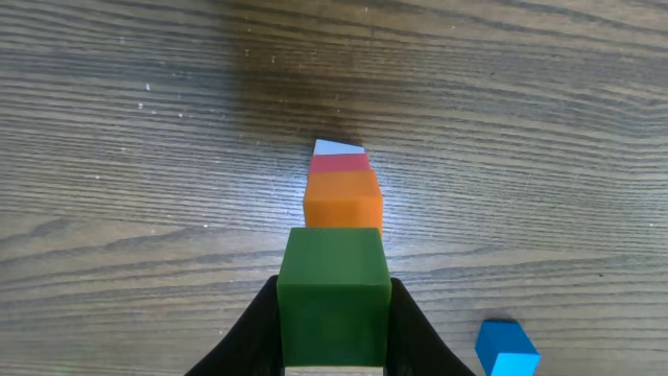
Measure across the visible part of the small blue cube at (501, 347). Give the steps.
Real span ≈ 3.6 cm
Edge pixels: (475, 347), (534, 347)
Span in pixels = 534 - 475 = 59 px
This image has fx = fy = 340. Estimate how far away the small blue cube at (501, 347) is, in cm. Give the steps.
Depth = focal length * real span / span in pixels = 340 * 3.6 / 59 = 20.7 cm
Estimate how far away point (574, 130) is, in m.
0.178
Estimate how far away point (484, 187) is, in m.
0.191
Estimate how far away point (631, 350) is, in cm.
23.6
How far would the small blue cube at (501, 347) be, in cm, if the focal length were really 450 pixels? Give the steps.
Depth = focal length * real span / span in pixels = 450 * 3.6 / 59 = 27.5 cm
